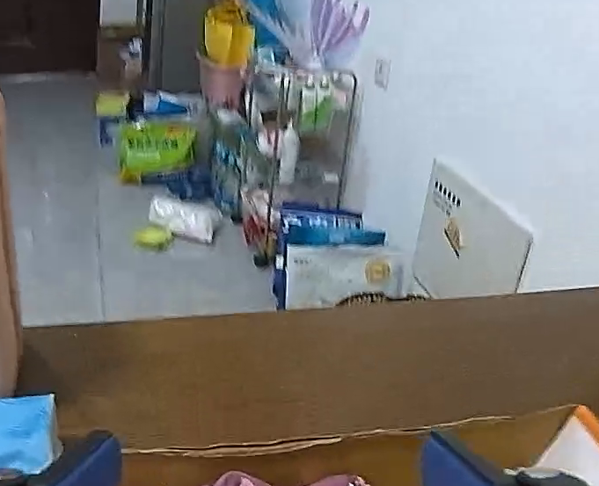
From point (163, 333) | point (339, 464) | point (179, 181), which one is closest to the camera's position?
point (339, 464)

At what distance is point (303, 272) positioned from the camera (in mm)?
1724

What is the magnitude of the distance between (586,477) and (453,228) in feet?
3.789

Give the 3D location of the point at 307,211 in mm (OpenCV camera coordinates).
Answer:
(25, -99, 2054)

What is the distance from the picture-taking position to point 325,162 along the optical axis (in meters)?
2.157

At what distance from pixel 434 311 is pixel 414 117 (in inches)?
45.44

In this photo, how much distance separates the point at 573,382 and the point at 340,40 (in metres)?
1.790

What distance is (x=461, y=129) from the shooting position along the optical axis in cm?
150.3

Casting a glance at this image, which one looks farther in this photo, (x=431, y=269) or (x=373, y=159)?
(x=373, y=159)

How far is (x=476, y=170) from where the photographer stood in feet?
4.738

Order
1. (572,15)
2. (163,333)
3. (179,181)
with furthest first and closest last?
(179,181) → (572,15) → (163,333)

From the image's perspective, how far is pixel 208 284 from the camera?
209.7cm

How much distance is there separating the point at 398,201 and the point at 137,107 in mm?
1603

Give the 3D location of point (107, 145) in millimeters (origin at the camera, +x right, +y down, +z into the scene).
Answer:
(-931, -484, 3098)

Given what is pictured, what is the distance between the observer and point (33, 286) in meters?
1.964

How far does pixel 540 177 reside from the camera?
123.5 centimetres

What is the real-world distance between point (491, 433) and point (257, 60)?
78.09 inches

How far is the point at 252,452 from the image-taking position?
35.8 centimetres

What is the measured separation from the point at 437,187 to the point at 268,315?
1.072m

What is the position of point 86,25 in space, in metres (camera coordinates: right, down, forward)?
(-1.457, -1.522, 4.222)

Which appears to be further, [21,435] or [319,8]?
[319,8]

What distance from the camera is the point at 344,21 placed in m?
2.109

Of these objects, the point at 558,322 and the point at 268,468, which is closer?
the point at 268,468
